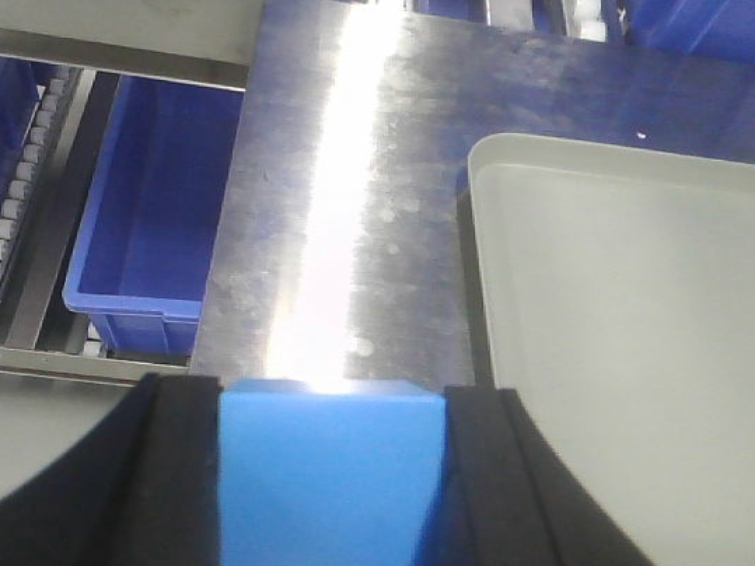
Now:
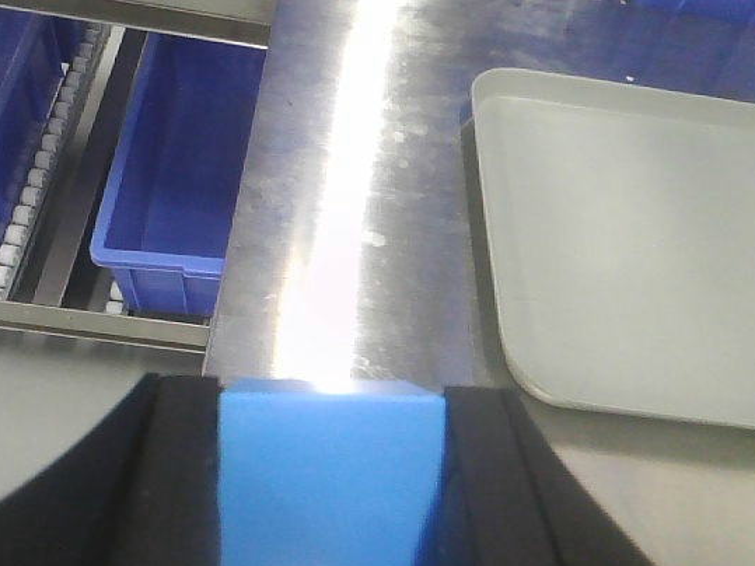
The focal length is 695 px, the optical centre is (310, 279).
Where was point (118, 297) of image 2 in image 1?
[96, 337]
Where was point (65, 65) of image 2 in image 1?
[40, 87]
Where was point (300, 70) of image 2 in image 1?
[277, 136]
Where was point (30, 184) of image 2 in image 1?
[3, 216]
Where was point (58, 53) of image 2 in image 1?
[32, 76]
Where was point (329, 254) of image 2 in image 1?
[309, 365]
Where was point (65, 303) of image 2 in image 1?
[39, 345]
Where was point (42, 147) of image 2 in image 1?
[17, 176]
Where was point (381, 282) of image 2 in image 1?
hidden
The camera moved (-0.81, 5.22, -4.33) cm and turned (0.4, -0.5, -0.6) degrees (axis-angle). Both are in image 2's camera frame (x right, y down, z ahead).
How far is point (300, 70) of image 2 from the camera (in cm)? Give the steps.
Match in image 1: (277, 136)
Lens distortion: small
Corrected for the turn = (277, 136) rotated by (-0.4, 0.5, 0.6) degrees = (285, 141)
Disparity in y = 141 - 70 = 71 px
Pixels from centre = 141 - 279 = -138 px
Depth = (focal length * move down - pixels from centre * move ahead) / disparity = (695 * 5.22 - (-138) * (-4.33)) / 71 = (3627.9 - 597.54) / 71 = 3030.36 / 71 = 42.7 cm
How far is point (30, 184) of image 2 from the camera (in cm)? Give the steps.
Match in image 1: (3, 216)
Lens distortion: small
Corrected for the turn = (3, 216) rotated by (-0.4, 0.5, 0.6) degrees = (11, 218)
Disparity in y = 218 - 184 = 34 px
Pixels from centre = 218 - 279 = -61 px
Depth = (focal length * move down - pixels from centre * move ahead) / disparity = (695 * 5.22 - (-61) * (-4.33)) / 34 = (3627.9 - 264.13) / 34 = 3363.77 / 34 = 98.9 cm
